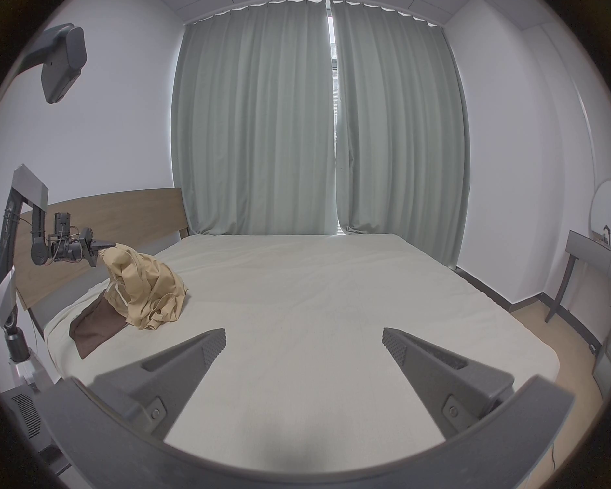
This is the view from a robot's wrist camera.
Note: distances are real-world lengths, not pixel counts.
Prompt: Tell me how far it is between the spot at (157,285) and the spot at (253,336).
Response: 37 centimetres

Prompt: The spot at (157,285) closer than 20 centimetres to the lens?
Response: nope

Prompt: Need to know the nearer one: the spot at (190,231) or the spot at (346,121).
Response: the spot at (346,121)

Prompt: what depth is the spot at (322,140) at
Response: 123 centimetres

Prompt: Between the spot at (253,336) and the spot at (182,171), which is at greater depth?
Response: the spot at (182,171)

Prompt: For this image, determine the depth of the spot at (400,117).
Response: 111 centimetres

